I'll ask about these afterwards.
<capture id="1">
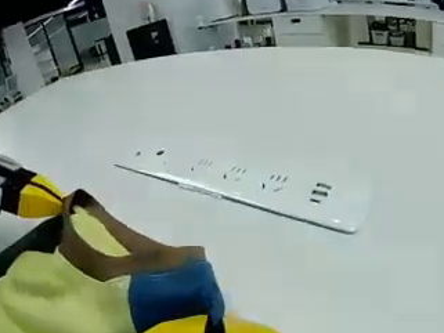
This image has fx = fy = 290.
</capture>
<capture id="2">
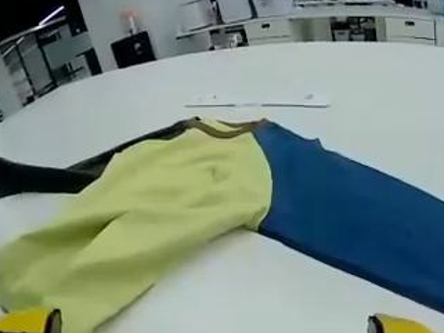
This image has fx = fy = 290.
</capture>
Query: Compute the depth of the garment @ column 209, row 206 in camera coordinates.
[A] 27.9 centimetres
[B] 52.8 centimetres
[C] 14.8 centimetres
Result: [A]
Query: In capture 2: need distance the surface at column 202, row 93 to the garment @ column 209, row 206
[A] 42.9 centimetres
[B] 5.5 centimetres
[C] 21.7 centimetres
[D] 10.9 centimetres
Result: [A]
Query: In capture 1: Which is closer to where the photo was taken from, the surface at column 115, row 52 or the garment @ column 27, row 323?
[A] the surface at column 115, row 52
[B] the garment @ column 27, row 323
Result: [B]
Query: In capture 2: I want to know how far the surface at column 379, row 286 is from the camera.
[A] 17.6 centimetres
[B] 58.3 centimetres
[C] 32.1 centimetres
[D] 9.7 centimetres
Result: [A]
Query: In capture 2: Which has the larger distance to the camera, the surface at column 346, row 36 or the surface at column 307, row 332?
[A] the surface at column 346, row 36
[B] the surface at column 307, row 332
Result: [A]
